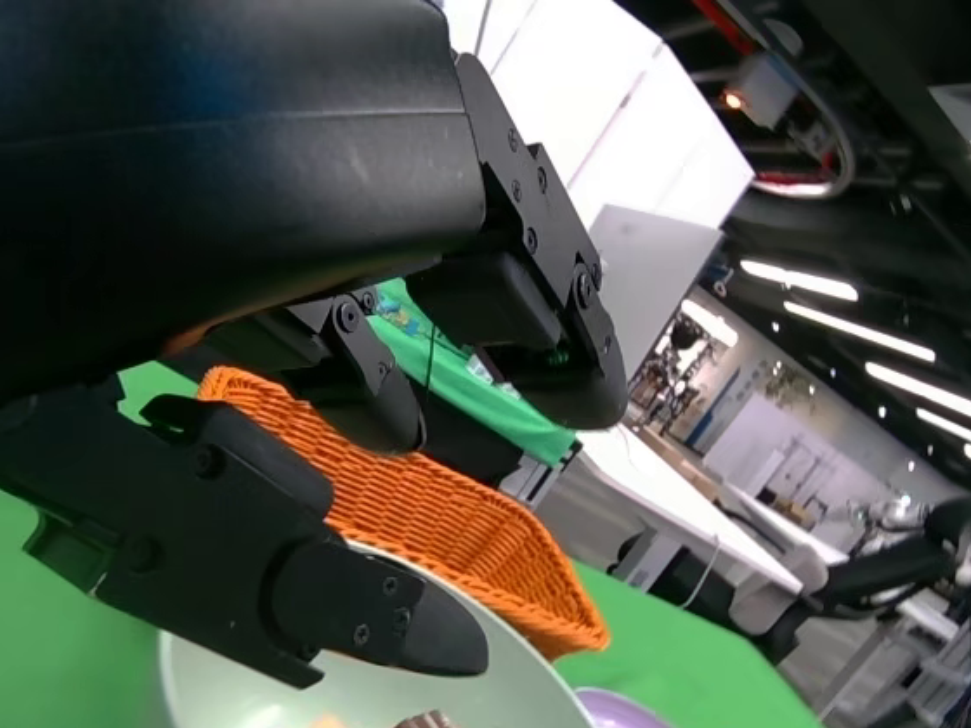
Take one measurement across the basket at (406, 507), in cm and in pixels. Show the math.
Real size ≈ 31.3 cm
Edges: (204, 383), (606, 625)
Apparent size = √((606 − 204)² + (625 − 383)²) = 469 px
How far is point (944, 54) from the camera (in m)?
3.42
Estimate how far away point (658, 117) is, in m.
2.12
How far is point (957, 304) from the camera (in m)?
5.18
